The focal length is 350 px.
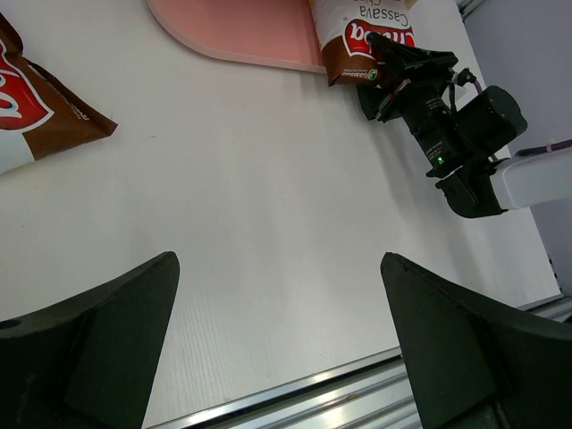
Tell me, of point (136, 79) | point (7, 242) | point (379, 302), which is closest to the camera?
point (7, 242)

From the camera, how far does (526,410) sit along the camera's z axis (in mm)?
66

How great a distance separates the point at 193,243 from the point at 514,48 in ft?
2.812

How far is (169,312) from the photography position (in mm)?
138

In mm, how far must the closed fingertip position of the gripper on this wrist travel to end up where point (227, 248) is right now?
258

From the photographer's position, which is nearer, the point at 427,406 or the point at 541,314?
the point at 427,406

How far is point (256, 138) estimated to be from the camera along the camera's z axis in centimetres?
46.0

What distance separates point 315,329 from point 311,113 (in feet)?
1.002

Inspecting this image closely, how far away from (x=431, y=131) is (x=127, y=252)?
0.406 m

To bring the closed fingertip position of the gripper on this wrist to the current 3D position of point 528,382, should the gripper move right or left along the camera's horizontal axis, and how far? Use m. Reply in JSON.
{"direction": "right", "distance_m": 0.046}

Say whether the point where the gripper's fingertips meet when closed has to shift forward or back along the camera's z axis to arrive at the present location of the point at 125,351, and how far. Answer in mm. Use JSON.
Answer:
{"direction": "back", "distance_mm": 50}

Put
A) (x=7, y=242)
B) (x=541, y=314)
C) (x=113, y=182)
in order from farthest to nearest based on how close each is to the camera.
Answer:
1. (x=541, y=314)
2. (x=113, y=182)
3. (x=7, y=242)

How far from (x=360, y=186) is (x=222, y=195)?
21.2 centimetres

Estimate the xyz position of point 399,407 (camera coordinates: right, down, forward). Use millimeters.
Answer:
(141, 239, 434)

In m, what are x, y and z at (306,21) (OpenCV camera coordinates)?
(0.029, -0.300, 0.529)

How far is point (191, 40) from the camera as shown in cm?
43.0

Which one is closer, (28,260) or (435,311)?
(435,311)

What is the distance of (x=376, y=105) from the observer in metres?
0.517

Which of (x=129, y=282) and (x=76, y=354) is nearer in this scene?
(x=76, y=354)

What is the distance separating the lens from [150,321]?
0.117m

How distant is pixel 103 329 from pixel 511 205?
46.5 cm

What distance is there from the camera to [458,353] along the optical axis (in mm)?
88

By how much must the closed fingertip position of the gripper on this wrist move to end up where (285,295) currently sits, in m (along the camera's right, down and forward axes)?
(0.000, 0.073, 0.264)

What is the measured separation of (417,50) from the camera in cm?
47.3

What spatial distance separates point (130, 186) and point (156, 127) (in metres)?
0.080

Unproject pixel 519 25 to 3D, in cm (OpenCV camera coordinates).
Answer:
(52.7, -43.6, 78.1)

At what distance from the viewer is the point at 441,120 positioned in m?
0.460
